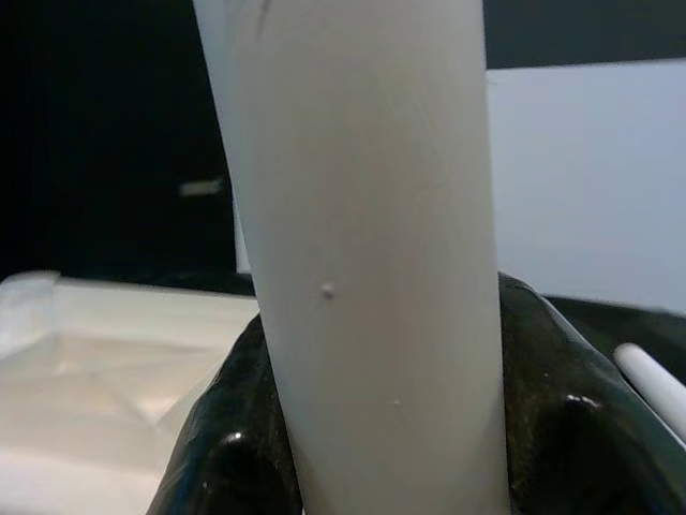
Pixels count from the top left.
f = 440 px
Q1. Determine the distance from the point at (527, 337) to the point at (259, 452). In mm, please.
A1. around 39 mm

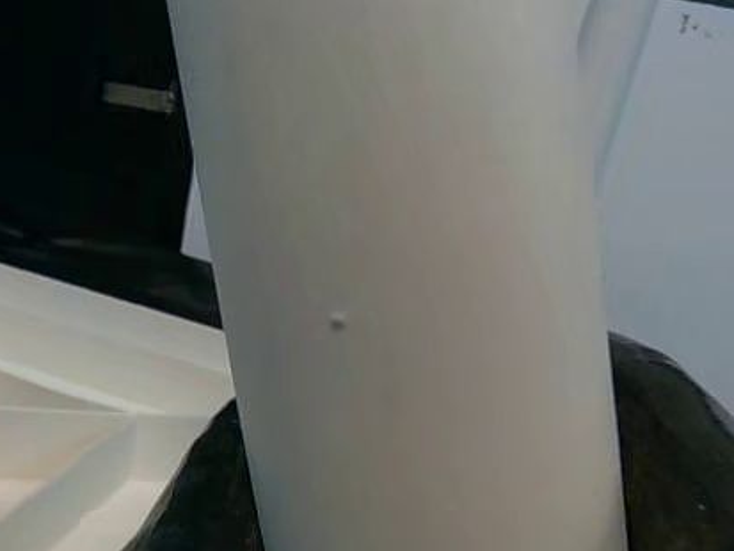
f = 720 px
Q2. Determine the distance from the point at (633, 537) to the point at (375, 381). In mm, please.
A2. around 29 mm

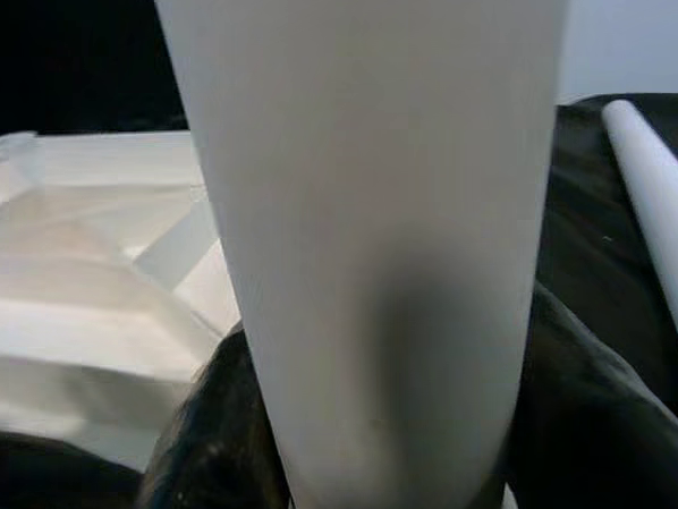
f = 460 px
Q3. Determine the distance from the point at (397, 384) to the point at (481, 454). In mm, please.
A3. around 17 mm

